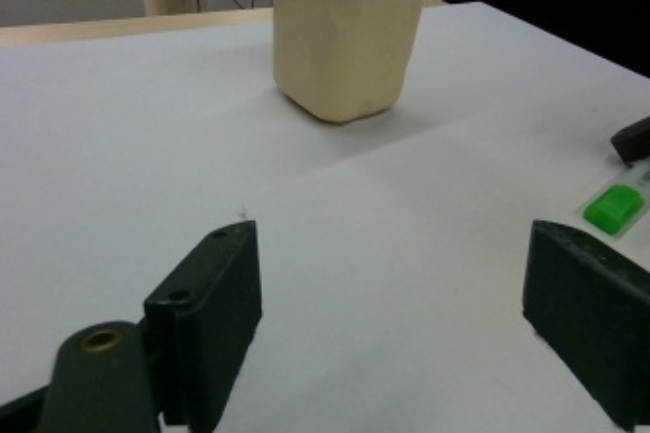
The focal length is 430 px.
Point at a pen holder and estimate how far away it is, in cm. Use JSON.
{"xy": [342, 24], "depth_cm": 25.8}
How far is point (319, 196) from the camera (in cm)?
25.8
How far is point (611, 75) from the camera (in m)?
0.494
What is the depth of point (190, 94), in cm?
32.1
